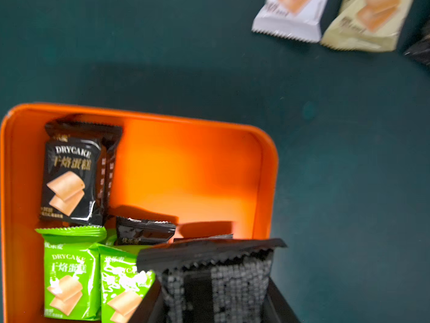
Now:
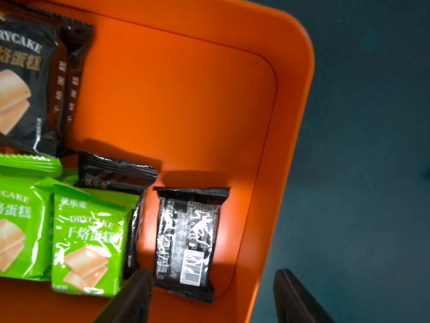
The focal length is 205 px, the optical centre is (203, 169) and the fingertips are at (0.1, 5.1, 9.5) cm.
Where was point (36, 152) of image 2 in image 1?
[89, 224]
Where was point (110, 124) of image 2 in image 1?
[136, 193]
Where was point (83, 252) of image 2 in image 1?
[123, 295]
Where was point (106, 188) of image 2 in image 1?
[138, 243]
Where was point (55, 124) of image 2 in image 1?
[100, 201]
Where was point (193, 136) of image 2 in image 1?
[200, 195]
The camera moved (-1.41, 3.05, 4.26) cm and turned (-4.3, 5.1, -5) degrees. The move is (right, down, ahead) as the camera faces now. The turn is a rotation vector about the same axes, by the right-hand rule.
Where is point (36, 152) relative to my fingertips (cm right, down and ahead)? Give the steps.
Match in image 1: (89, 224)
Lens distortion: small, but non-square pixels can throw off triangulation
Depth ≈ 12.5 cm
Right of the camera = (x - centre x) * depth / focal length = (36 - 203) * 12.5 / 205 = -10.2 cm
Down from the camera = (y - centre y) * depth / focal length = (152 - 169) * 12.5 / 205 = -1.0 cm
Offset = (right, down, depth) - fingertips = (-10.2, -1.0, 12.5) - (0.1, 5.1, 9.5) = (-10.3, -6.1, 3.0) cm
Would closing now pinch that exact spot? no
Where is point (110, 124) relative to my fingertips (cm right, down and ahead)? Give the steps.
Match in image 1: (136, 193)
Lens distortion: small, but non-square pixels can throw off triangulation
Depth ≈ 14.9 cm
Right of the camera ≈ -6.8 cm
Down from the camera ≈ -3.0 cm
Offset = (right, down, depth) - fingertips = (-6.8, -3.0, 14.9) - (0.1, 5.1, 9.5) = (-6.9, -8.1, 5.4) cm
Would closing now pinch that exact spot? no
